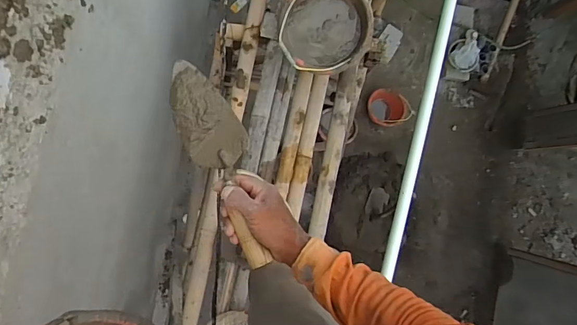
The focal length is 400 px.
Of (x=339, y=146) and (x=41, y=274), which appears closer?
(x=41, y=274)

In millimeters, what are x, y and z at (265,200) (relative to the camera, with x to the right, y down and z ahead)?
(-31, 52, 543)

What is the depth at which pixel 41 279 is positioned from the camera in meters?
0.94

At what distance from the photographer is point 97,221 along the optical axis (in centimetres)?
126.4

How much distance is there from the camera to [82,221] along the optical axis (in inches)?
44.16

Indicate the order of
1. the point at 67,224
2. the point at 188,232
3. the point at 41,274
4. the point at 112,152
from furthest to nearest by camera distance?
the point at 188,232
the point at 112,152
the point at 67,224
the point at 41,274

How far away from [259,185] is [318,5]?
0.88 m

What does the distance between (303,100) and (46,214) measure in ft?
2.83

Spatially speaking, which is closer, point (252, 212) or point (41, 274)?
point (252, 212)

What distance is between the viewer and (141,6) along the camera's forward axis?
1.32 metres

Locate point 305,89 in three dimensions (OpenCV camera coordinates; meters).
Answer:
(0.060, -0.260, 1.417)

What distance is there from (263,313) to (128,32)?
3.237 feet

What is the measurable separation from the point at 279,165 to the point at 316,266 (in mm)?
942

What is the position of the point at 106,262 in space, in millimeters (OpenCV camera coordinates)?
(-648, 357, 1419)

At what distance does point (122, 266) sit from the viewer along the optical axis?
5.380 feet

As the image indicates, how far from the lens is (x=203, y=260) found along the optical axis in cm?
138.8

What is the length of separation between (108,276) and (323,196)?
84.2 centimetres

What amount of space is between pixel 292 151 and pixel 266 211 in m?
0.91

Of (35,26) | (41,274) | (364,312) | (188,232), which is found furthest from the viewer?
(188,232)

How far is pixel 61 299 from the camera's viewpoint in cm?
107.2

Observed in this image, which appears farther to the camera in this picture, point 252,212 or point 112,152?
point 112,152

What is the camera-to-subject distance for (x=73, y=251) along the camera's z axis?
109.3cm

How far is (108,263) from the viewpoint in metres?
1.44
